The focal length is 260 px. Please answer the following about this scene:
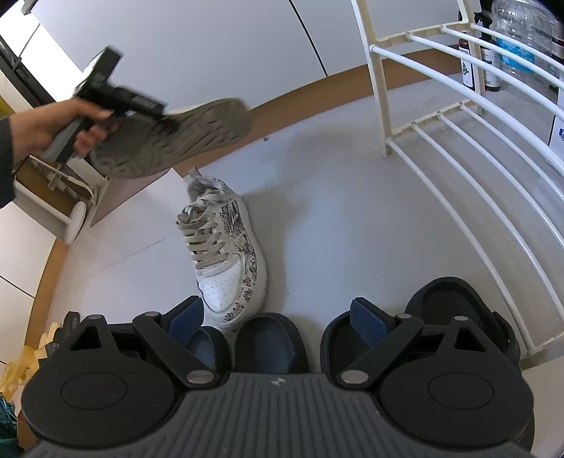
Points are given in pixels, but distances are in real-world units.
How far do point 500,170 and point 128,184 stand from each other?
122.9 centimetres

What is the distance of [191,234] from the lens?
1.239 feet

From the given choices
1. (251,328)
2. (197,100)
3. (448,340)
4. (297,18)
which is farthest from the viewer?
(197,100)

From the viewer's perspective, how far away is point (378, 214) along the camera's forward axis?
379 mm

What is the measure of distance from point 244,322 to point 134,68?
1.917 ft

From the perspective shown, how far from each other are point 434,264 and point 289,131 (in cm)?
47.3

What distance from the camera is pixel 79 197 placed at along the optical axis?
46.99 inches

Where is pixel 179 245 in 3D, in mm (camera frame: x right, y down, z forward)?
(-231, 12, 567)

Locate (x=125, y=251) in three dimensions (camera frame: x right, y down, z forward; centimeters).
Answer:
(-46.4, 3.3, 68.8)

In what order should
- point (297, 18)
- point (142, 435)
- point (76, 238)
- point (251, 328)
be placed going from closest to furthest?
point (142, 435) < point (251, 328) < point (297, 18) < point (76, 238)

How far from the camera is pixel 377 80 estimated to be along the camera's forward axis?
30.3 cm

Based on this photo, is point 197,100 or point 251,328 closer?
point 251,328

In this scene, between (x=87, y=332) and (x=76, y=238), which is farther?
(x=76, y=238)

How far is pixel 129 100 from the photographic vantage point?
0.21 meters

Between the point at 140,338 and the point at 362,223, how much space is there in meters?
0.36

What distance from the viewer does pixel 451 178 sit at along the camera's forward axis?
346 mm

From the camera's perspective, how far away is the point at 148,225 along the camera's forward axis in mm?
695

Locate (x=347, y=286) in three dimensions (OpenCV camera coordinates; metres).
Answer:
(0.088, 0.061, 0.334)

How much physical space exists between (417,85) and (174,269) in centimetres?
73.1

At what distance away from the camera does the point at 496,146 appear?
0.32 meters

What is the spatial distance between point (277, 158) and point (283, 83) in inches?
7.09

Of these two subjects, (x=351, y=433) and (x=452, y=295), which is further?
(x=452, y=295)

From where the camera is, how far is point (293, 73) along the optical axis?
499 mm
